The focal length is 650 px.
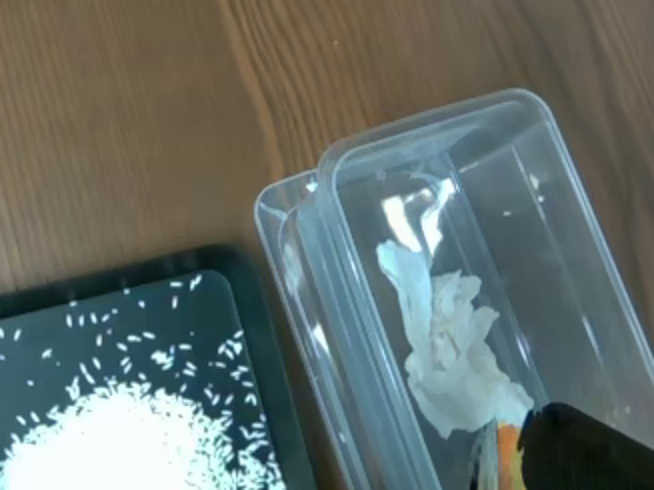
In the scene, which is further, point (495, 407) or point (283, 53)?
point (283, 53)

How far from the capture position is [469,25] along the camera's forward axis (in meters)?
0.488

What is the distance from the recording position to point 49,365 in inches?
14.01

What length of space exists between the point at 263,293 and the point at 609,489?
32.6 cm

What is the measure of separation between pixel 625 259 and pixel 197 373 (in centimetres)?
31.5

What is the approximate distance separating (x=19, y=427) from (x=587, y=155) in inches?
16.75

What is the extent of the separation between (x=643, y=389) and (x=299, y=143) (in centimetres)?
23.9

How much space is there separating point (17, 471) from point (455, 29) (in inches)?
16.17

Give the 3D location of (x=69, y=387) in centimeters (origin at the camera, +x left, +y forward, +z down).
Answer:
(14.8, 35.8, 8.2)

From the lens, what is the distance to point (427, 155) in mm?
410

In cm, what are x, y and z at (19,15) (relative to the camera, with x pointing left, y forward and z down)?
(19.6, 38.2, -14.6)

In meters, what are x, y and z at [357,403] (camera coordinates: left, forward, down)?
(-0.016, 0.407, 0.096)

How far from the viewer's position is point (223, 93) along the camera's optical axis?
418 mm

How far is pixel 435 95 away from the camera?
46.9 cm

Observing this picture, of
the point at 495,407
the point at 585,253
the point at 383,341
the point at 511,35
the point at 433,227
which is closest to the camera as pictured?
the point at 383,341

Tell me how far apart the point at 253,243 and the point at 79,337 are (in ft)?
0.393

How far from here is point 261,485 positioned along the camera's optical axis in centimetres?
38.4

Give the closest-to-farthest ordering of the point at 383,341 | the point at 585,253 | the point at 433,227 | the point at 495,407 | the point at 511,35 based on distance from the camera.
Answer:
the point at 383,341, the point at 585,253, the point at 495,407, the point at 433,227, the point at 511,35

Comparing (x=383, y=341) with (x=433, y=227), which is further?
(x=433, y=227)

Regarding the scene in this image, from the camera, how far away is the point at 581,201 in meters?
0.368

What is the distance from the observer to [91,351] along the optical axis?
1.196 feet

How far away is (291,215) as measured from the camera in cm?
41.3

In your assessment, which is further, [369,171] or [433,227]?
[433,227]
